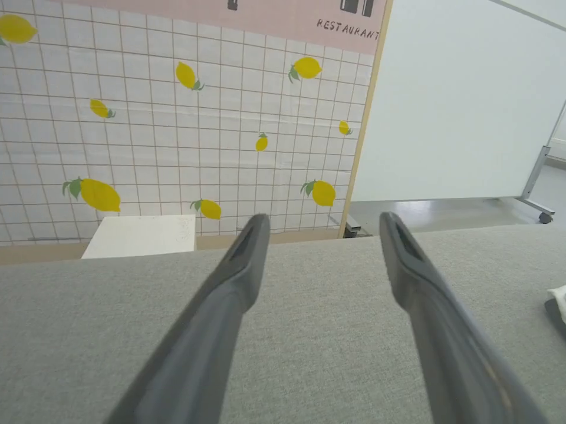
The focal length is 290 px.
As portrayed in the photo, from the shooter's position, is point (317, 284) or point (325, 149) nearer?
point (317, 284)

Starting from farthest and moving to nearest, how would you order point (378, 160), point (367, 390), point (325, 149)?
point (378, 160) > point (325, 149) > point (367, 390)

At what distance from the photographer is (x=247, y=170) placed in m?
0.809

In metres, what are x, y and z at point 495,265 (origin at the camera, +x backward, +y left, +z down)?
(-0.356, -0.280, 0.072)

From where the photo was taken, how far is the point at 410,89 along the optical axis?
0.996 meters

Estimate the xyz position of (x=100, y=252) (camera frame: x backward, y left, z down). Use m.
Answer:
(-0.661, 0.392, 0.087)

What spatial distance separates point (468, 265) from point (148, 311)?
36.5 cm

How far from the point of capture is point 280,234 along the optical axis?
93.5 cm

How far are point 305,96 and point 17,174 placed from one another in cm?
69.2

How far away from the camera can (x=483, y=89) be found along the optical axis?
42.09 inches

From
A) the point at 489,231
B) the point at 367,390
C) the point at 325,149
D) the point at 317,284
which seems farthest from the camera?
the point at 325,149

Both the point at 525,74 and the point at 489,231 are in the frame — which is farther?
the point at 525,74

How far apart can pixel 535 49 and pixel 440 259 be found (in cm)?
130.5

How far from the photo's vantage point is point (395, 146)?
1.094 m

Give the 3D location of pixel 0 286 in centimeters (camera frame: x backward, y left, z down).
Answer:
(-28.5, 26.2, 7.0)

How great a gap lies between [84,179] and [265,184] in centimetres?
43.6

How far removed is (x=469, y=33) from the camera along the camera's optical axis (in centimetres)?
94.5

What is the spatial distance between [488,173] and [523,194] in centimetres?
34.1

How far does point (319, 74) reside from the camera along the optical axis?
0.725m

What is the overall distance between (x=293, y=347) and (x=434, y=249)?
257 mm

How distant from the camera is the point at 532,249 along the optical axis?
40.5 centimetres

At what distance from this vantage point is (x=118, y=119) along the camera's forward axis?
67.8cm

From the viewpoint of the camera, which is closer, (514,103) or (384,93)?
(384,93)
